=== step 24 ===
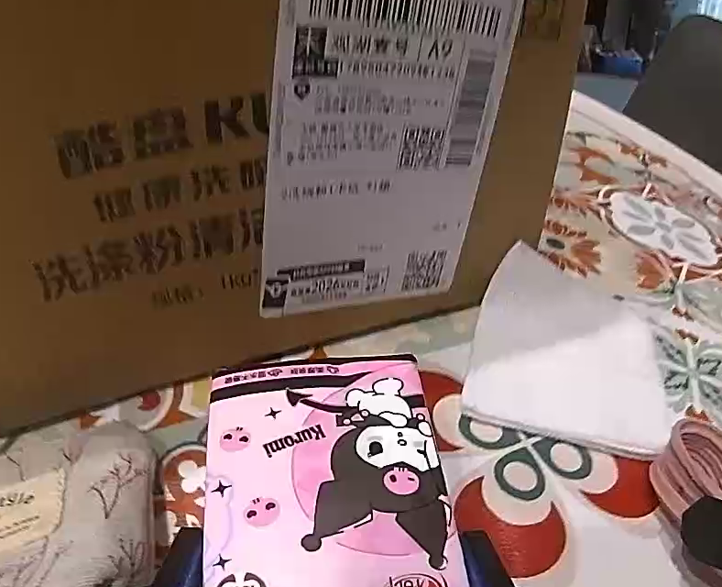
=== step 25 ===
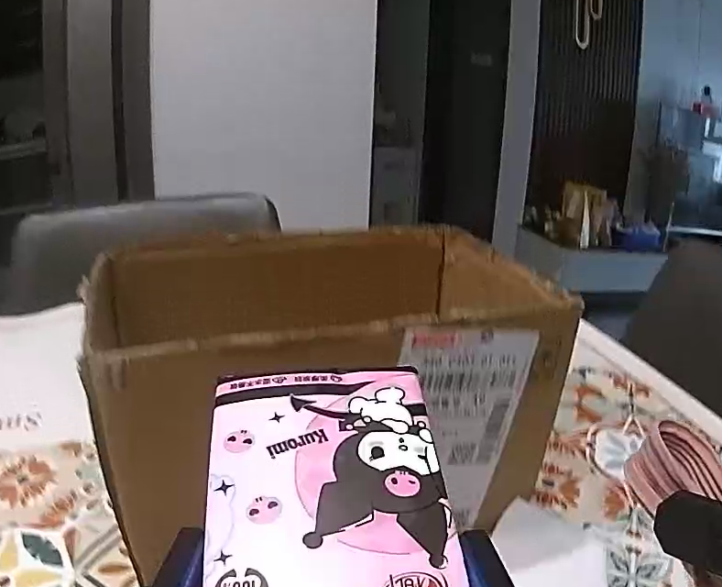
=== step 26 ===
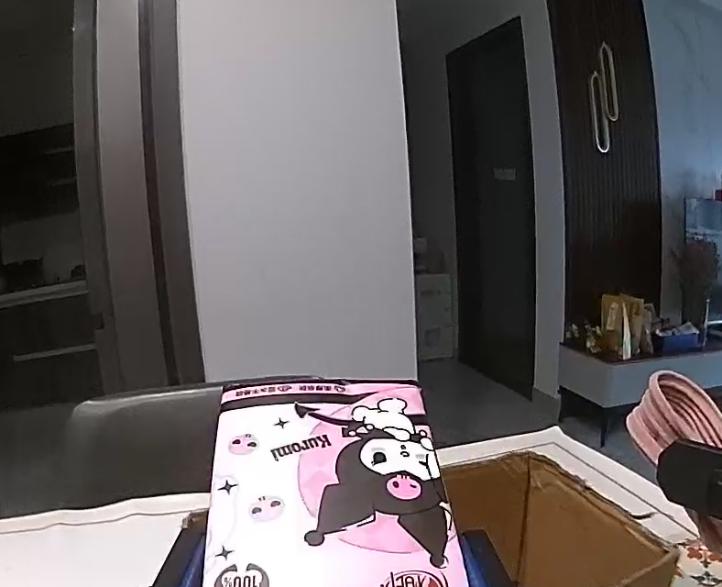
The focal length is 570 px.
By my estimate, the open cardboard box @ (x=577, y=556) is 303 millimeters from the camera.
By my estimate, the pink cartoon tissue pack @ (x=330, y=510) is 103 millimeters from the camera.
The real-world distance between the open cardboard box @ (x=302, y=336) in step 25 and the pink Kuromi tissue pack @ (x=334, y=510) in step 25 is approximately 116 millimeters.
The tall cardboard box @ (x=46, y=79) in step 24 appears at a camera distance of 110 millimeters.
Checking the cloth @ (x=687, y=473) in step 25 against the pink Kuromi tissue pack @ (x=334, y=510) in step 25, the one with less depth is the pink Kuromi tissue pack.
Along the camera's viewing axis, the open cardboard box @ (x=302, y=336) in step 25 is 216 millimeters out.
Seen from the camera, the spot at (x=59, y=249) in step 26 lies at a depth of 3157 millimeters.
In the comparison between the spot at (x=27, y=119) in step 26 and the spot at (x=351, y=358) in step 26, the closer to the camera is the spot at (x=351, y=358) in step 26.
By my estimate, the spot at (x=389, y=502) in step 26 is 106 millimeters from the camera.
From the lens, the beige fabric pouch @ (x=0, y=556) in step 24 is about 107 millimeters away.
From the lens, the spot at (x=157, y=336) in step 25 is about 339 millimeters away.
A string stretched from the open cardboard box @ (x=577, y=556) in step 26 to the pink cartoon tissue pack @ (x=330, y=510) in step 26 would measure 271 millimeters.
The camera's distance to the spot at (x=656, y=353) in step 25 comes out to 593 millimeters.
